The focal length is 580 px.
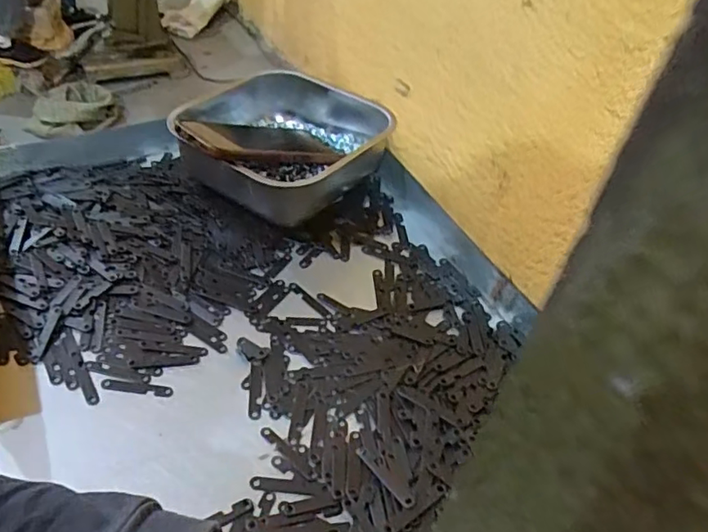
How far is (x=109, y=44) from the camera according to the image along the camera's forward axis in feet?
7.937

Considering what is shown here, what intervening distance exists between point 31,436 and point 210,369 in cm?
12.9

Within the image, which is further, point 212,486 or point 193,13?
point 193,13

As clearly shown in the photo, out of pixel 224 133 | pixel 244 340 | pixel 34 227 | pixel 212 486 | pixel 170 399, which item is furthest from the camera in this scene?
pixel 224 133

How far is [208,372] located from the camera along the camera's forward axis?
16.75 inches

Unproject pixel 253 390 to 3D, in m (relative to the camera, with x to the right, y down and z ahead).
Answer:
(-0.074, 0.091, 0.415)

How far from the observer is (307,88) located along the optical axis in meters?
0.641

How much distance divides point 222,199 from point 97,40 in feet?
7.711

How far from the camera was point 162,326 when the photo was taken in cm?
44.9

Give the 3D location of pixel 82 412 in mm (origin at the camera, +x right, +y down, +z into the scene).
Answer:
(-191, 102, 386)

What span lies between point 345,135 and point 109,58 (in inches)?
86.76

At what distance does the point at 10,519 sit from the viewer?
9.88 inches

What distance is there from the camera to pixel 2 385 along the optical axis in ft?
1.281

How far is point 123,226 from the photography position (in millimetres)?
525

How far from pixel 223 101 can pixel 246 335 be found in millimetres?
297

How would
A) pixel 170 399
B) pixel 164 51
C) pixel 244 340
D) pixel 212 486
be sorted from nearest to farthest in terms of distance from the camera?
pixel 212 486
pixel 170 399
pixel 244 340
pixel 164 51

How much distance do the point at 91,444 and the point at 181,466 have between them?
0.211 ft

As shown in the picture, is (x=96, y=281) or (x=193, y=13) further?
(x=193, y=13)

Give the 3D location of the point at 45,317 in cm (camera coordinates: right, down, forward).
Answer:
(-24.5, 4.0, 43.8)

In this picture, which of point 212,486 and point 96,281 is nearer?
point 212,486

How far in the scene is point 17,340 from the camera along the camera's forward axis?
422 millimetres

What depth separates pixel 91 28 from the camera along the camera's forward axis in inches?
97.58

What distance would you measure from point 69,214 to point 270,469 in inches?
12.52
